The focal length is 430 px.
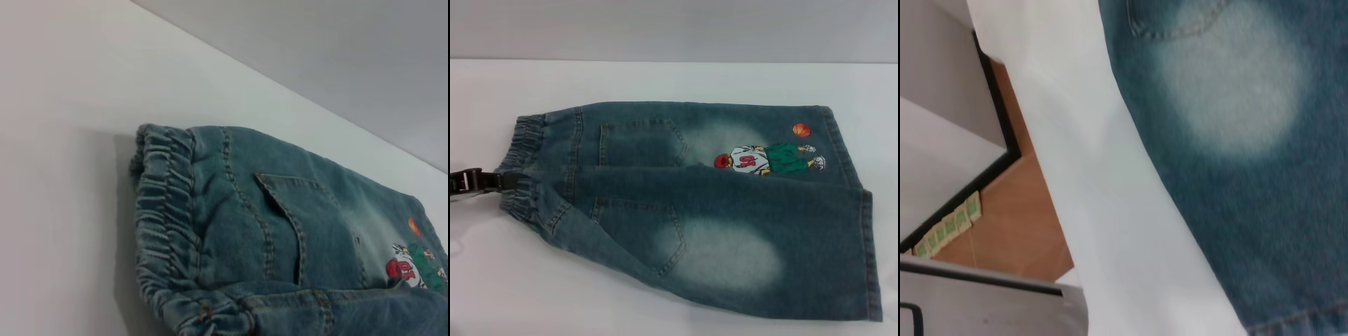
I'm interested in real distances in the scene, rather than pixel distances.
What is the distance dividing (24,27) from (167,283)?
192 mm

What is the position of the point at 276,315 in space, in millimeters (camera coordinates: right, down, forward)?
(32, 81, 240)

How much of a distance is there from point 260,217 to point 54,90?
6.25 inches

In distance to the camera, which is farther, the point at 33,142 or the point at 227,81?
the point at 227,81

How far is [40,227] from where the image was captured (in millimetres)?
221

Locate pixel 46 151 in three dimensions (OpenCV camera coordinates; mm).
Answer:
(-98, -11, 245)

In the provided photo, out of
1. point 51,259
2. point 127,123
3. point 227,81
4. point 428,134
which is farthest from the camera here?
point 428,134

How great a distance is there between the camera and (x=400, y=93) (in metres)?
0.555

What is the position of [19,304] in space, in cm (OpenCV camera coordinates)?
(-9.1, 6.1, 19.7)

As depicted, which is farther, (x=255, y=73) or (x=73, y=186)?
(x=255, y=73)

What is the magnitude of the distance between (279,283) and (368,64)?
1.063 ft

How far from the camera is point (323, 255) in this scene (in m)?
0.331

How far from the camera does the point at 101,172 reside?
0.263 m

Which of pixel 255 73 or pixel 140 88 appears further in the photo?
pixel 255 73

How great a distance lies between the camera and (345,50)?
470 mm

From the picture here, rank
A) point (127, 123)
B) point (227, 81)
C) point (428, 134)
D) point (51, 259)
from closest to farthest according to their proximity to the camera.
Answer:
point (51, 259)
point (127, 123)
point (227, 81)
point (428, 134)

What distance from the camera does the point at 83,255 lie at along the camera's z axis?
228 millimetres

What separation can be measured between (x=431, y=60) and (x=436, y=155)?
27.3 cm

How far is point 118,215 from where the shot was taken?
25.5cm

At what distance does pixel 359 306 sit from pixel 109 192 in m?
0.186

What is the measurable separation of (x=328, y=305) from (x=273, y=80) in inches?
11.47

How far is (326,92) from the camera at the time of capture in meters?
0.532

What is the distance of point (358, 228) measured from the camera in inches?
16.40
